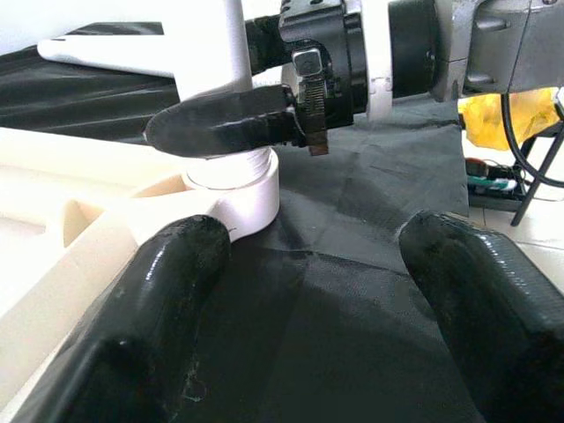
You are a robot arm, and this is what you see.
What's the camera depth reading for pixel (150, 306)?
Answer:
roughly 6.1 centimeters
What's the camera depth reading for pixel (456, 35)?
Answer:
roughly 13.5 centimeters
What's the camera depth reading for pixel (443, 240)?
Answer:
roughly 7.9 centimeters
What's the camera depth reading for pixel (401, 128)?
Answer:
roughly 28.7 centimeters
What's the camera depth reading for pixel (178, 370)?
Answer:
roughly 6.5 centimeters
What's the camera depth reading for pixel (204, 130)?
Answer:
roughly 15.2 centimeters
